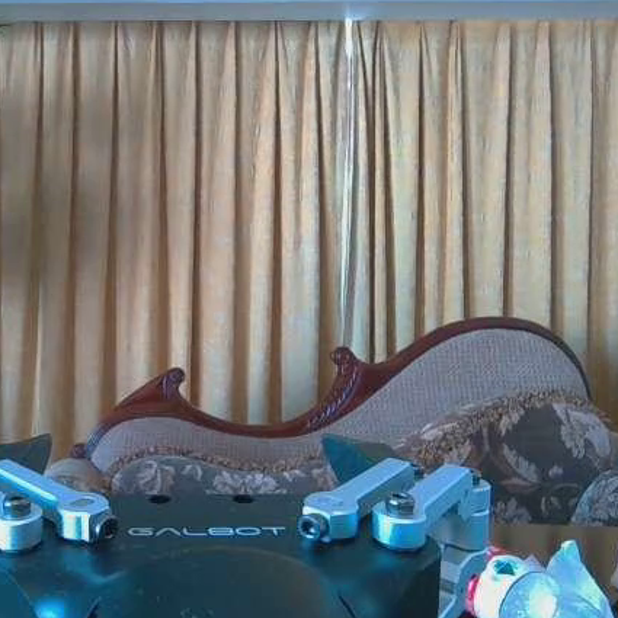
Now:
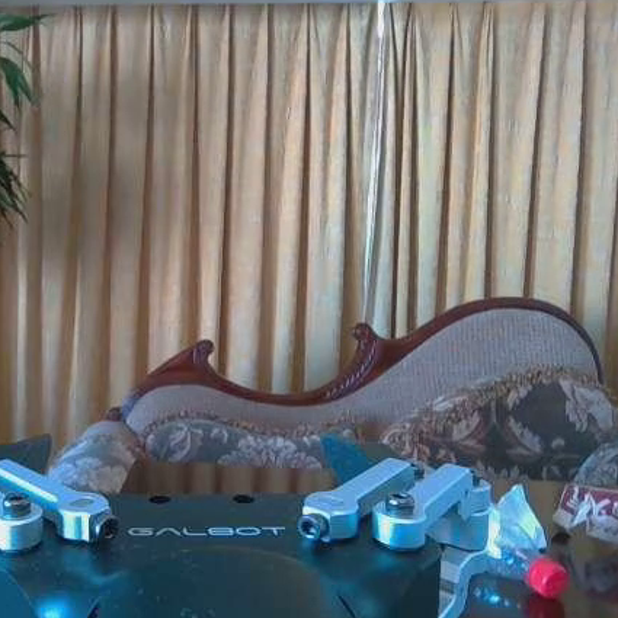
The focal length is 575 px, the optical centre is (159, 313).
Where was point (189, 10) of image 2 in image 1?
[154, 26]
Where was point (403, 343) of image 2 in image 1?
[385, 368]
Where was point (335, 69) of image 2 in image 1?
[304, 86]
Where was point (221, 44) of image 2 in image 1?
[188, 60]
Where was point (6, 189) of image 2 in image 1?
out of view
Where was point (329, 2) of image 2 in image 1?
[297, 19]
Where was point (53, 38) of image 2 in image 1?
[12, 53]
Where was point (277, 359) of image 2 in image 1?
[252, 388]
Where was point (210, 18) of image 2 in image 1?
[175, 34]
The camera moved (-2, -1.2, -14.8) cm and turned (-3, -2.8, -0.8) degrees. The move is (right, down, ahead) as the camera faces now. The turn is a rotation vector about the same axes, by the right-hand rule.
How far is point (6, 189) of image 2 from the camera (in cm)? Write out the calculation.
Same point in image 1: out of view, so can't triangulate
Estimated depth: about 215.0 cm
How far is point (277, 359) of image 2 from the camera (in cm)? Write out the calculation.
Same point in image 1: (252, 388)
Lens distortion: small
Corrected for the turn = (252, 388) rotated by (3, 2.8, 0.8) degrees = (280, 360)
Disparity in x = 280 - 277 = 3 px, too small to triangulate
Estimated depth: about 257.1 cm
